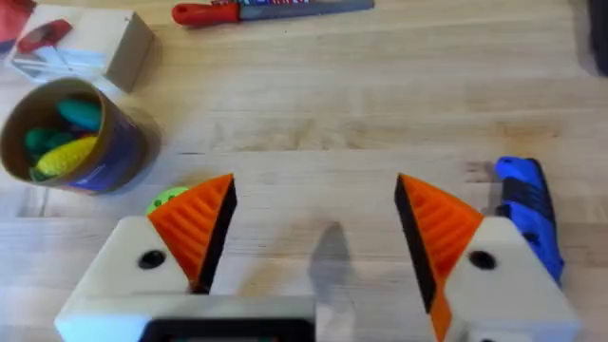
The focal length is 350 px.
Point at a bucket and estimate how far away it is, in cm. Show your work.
Position in the image: (110, 165)
Edges: (65, 188), (83, 81)
Size in pixels = sqrt((83 - 65)**2 + (188 - 81)**2) = 109 px
True size ~ 13.7 cm
Depth = focal length * true size / size in pixels = 350 * 13.7 / 109 = 44.0 cm
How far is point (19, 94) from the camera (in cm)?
56.9
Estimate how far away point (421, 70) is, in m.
0.463
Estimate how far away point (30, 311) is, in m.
0.443
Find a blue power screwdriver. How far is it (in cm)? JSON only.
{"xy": [526, 204], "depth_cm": 35.3}
